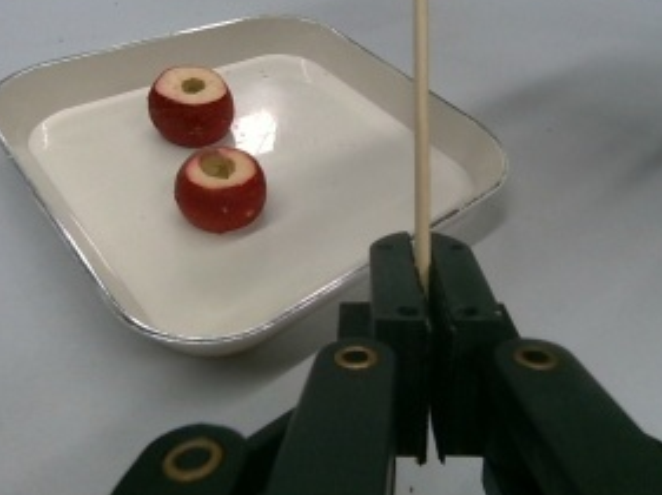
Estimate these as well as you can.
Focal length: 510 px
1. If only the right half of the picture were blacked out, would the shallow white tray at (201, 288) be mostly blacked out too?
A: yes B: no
B: no
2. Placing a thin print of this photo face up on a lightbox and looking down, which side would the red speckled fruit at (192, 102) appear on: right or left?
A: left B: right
A: left
